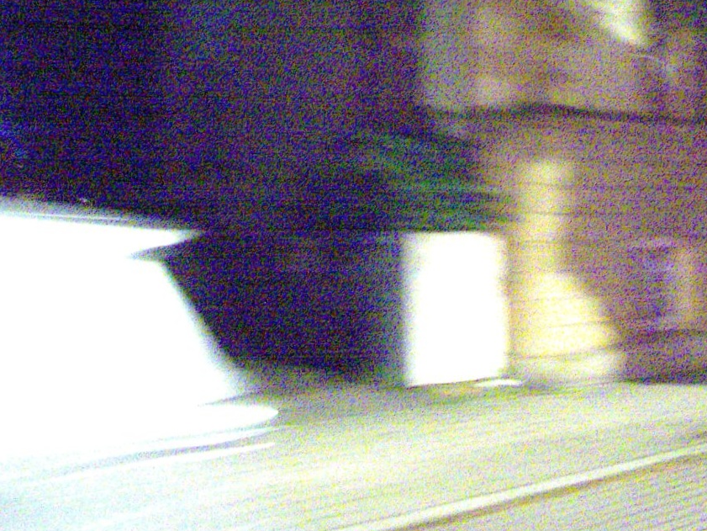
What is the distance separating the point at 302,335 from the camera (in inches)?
388

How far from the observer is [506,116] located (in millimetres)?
8022

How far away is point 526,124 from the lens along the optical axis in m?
7.86

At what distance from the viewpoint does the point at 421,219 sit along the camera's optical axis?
7913 mm

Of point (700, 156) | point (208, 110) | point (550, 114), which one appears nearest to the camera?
point (550, 114)

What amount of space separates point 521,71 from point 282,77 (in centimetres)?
511

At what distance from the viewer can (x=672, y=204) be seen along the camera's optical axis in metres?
8.90

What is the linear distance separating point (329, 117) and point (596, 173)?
4074mm

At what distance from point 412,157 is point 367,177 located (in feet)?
2.18

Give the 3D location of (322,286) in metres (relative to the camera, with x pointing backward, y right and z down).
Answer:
(-9.39, -0.33, 0.22)

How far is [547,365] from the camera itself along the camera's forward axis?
788 cm

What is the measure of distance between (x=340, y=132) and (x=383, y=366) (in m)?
3.67

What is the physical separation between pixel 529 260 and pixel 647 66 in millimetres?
2529

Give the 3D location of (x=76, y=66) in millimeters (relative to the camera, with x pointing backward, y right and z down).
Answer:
(-25346, -7959, -5558)

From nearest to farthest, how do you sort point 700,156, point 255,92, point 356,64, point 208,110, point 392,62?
point 700,156, point 392,62, point 356,64, point 255,92, point 208,110

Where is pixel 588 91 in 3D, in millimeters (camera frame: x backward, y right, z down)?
(-8189, 2387, -1694)

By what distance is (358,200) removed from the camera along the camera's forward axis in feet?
28.7

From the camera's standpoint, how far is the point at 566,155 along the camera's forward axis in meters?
8.04

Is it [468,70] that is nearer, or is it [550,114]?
[550,114]

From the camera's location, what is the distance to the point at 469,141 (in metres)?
8.33

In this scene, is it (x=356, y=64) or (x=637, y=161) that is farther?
(x=356, y=64)

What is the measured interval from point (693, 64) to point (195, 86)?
9.40 metres

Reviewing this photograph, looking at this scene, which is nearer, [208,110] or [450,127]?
[450,127]
